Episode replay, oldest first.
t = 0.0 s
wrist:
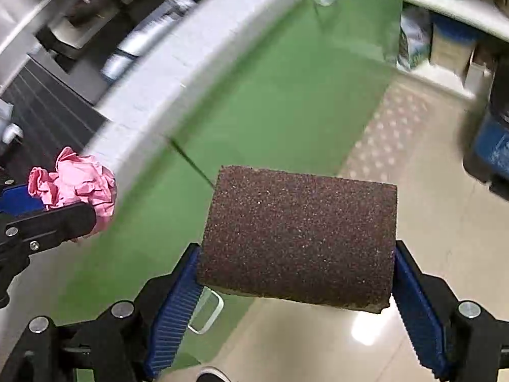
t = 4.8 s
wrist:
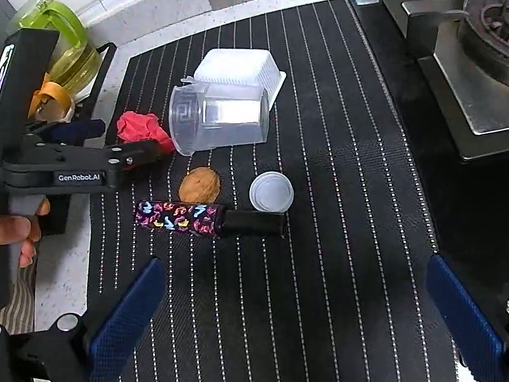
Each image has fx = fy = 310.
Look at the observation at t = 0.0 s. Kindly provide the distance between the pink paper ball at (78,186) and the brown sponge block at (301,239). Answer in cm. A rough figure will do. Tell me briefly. Roughly 12 cm in a straight line.
